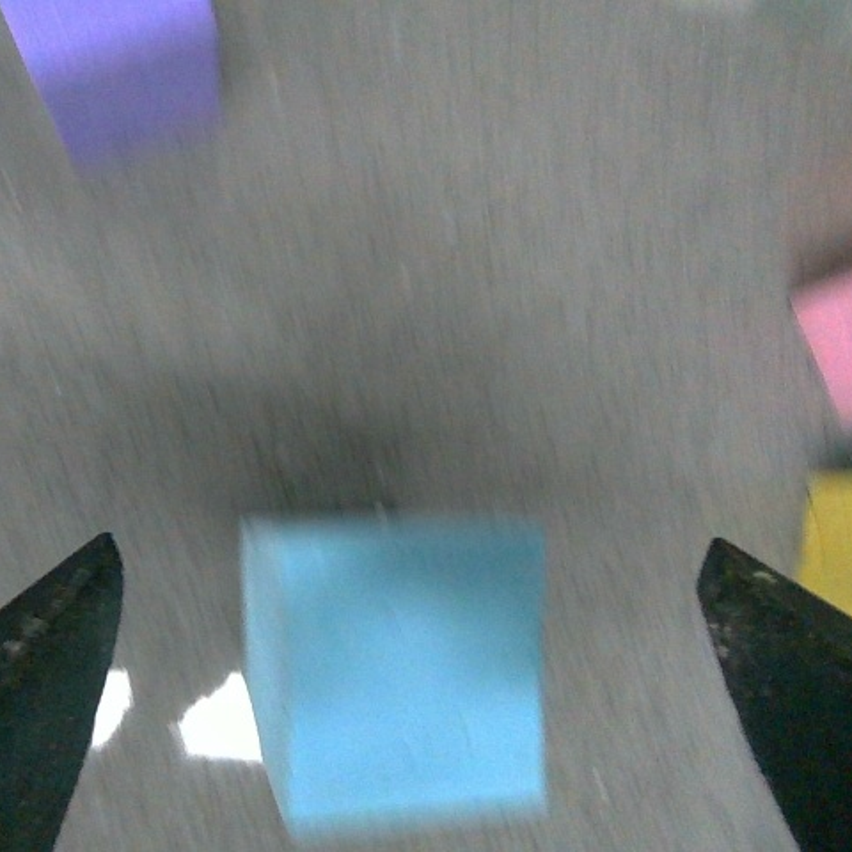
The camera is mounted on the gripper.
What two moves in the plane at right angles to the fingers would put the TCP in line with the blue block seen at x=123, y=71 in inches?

Slide 3.0 inches left and 2.3 inches up.

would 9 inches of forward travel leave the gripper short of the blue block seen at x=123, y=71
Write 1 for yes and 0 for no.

0

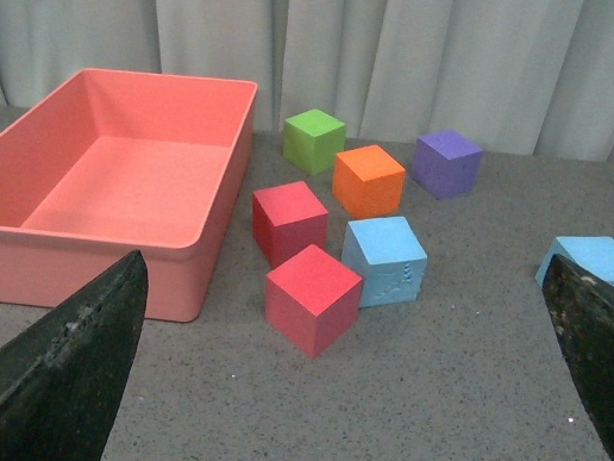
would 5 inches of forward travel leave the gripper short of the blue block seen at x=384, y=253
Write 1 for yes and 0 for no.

1

